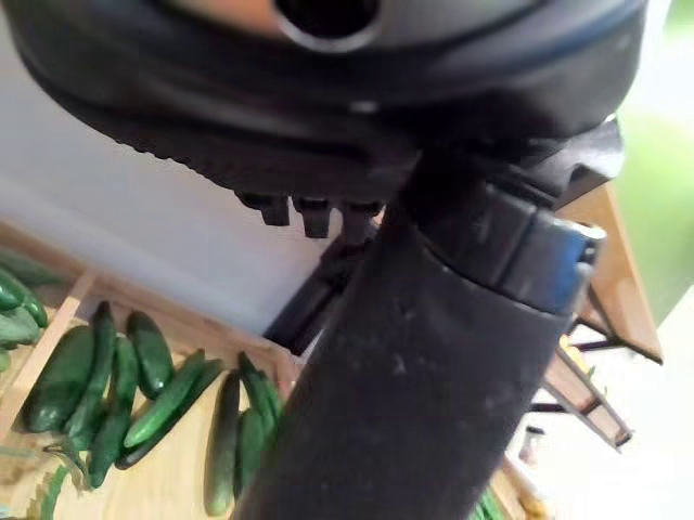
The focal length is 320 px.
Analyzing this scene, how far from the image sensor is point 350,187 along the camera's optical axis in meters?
0.071

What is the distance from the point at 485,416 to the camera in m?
0.058

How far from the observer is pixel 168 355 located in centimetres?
50.2

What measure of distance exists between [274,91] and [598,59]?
0.043 meters

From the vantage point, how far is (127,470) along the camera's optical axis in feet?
1.229

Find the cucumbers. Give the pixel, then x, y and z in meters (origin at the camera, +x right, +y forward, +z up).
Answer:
[67,378], at (-0.342, 0.373, -0.115)

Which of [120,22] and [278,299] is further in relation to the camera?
[278,299]

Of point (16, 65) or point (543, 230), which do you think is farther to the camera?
point (16, 65)

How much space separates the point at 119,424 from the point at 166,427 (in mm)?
55

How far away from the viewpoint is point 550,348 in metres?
0.061

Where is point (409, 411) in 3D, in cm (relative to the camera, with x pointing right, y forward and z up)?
(0.8, 5.4, -2.2)

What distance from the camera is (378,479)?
0.173 feet

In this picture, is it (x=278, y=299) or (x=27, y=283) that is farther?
(x=278, y=299)

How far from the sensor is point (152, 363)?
47.4 centimetres

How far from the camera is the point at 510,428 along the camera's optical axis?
0.200ft

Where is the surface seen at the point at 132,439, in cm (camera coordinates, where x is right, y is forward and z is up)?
(-26.4, 37.2, -18.3)

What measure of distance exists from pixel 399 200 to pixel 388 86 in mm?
21

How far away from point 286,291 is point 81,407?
470 millimetres
